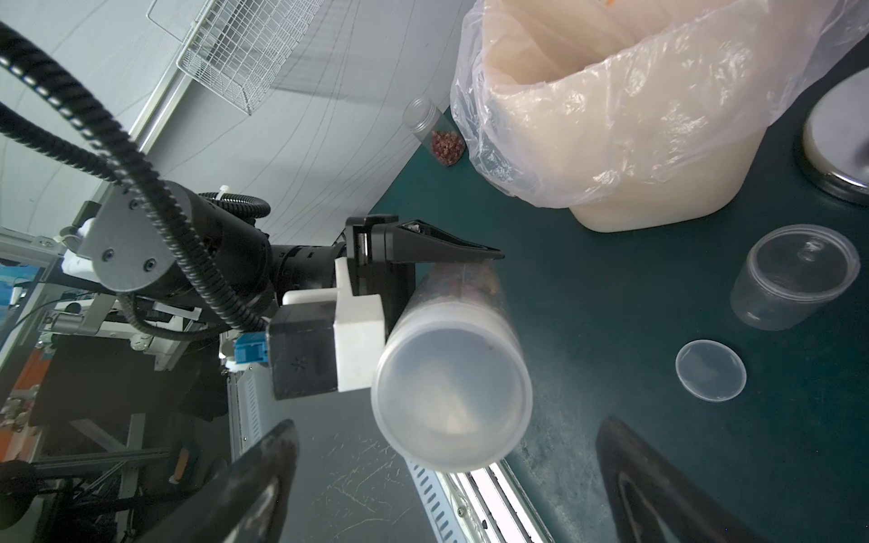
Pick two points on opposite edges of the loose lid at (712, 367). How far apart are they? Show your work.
Real size ~ 5.8 cm
Edge pixels: (694, 395), (727, 346)
Size in pixels = sqrt((727 - 694)**2 + (395 - 346)**2) = 59 px
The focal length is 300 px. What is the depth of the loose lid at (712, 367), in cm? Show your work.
Distance = focal length * real size / size in pixels = 300 * 5.8 / 59 = 29.5 cm
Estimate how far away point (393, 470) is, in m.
0.474
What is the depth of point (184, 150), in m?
0.525
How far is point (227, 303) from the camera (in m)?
0.128
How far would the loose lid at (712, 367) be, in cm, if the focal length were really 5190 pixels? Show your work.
Distance = focal length * real size / size in pixels = 5190 * 5.8 / 59 = 510.2 cm
